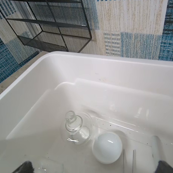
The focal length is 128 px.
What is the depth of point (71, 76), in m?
0.309
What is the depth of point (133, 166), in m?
0.259
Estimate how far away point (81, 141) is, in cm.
31.9
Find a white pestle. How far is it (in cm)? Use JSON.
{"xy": [155, 150], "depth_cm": 26.8}
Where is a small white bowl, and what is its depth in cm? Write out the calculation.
Position in the image: (106, 150)
Edges: (94, 156), (120, 139)
Apparent span = sqrt((120 - 94)^2 + (156 - 139)^2) = 31 px
Actual span ≈ 6.7 cm
Distance from the camera = focal length * actual span / apparent span = 128 * 6.7 / 31 = 27.7 cm
